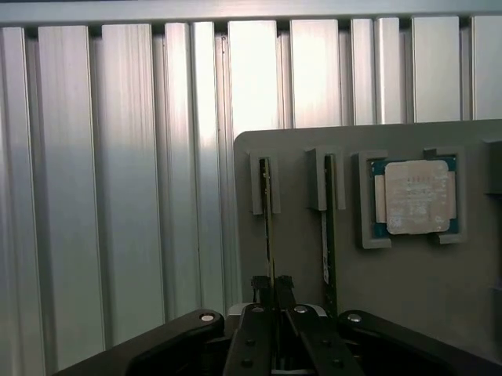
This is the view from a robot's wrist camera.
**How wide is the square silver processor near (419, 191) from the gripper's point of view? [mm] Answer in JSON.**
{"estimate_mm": 39}

